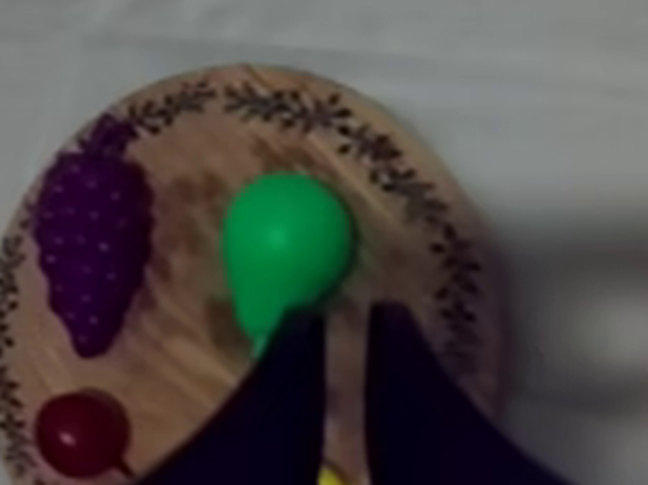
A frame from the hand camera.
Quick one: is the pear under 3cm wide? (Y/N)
N
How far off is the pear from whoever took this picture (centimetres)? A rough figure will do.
39
